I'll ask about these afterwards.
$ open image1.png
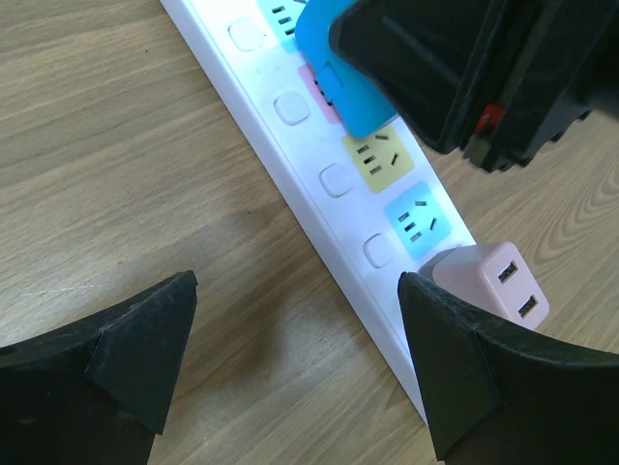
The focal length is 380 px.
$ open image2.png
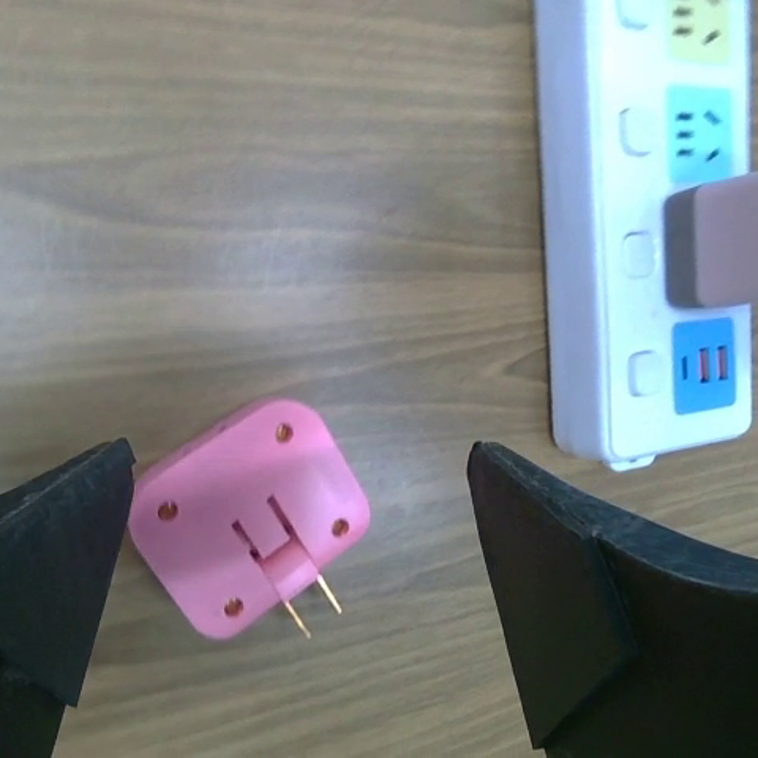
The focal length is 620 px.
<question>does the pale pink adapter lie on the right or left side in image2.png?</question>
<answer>left</answer>
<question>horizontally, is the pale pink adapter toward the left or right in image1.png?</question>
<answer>right</answer>
